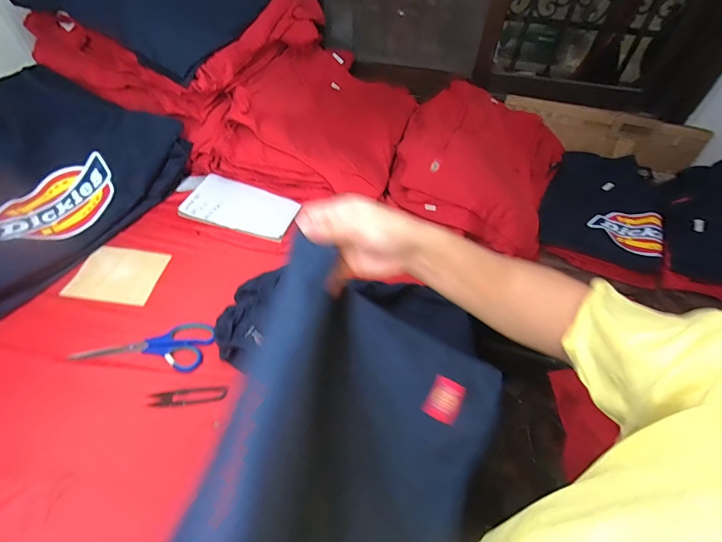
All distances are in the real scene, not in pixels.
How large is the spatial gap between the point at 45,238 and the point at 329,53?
80.9cm

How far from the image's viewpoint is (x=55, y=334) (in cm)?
51.5

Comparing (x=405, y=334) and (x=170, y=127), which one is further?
(x=170, y=127)

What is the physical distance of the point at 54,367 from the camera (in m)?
0.482

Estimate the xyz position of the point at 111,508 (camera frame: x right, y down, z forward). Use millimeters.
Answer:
(-274, 260, 393)

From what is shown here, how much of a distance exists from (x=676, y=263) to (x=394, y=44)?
114.5 centimetres

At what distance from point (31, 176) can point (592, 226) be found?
113.1 cm

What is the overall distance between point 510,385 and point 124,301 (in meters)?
1.369

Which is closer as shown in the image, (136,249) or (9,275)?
(9,275)

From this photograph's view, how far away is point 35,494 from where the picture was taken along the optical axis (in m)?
0.390

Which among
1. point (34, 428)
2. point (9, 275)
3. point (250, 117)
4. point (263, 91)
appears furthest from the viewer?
point (263, 91)

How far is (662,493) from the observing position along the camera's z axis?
0.643 ft

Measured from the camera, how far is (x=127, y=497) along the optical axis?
40.2 centimetres

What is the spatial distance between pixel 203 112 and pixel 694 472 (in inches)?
33.05

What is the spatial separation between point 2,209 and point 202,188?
30.3 centimetres

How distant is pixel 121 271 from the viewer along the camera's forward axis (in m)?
0.596

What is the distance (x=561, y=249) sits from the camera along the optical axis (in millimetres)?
816

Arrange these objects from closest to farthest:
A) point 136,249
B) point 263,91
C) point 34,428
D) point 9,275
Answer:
point 34,428 → point 9,275 → point 136,249 → point 263,91

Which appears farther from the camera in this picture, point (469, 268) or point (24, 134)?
point (24, 134)

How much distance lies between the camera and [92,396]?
46.2 centimetres

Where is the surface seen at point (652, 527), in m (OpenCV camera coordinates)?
(0.157, 0.138, 0.193)

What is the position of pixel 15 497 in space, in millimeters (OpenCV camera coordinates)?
(-373, 245, 386)

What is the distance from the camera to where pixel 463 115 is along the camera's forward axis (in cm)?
89.1
